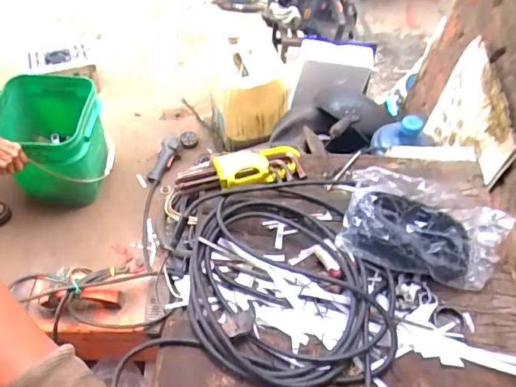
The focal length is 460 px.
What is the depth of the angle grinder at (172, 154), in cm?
172.0
